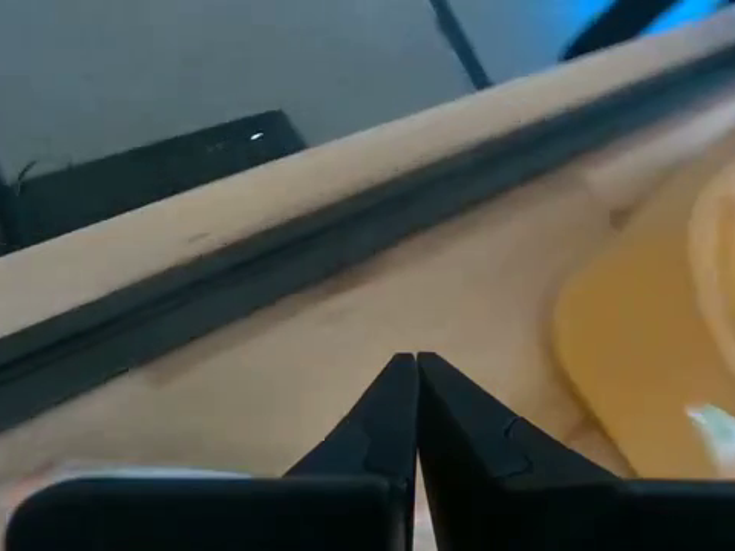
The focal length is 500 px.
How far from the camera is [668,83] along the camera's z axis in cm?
26.0

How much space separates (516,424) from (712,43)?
31.8 centimetres

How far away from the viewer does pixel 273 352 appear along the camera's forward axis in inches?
6.31

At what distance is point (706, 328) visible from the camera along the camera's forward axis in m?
0.123

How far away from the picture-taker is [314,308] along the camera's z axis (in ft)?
0.553

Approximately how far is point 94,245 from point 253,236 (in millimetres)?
43

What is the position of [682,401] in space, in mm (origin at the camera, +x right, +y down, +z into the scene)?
(92, 37, 142)

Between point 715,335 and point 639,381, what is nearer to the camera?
point 715,335

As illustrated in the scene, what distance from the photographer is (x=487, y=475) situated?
6.0 cm

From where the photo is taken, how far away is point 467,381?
0.088 meters

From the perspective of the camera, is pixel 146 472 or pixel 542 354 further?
pixel 542 354

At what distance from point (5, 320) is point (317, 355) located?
86 millimetres

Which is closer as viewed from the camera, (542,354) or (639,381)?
(639,381)

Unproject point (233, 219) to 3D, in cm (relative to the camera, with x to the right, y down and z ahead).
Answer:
(-4.0, -1.7, 15.1)

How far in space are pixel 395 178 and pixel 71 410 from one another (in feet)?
0.404

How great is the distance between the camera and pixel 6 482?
12.9cm

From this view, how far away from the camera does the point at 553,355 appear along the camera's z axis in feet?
0.642
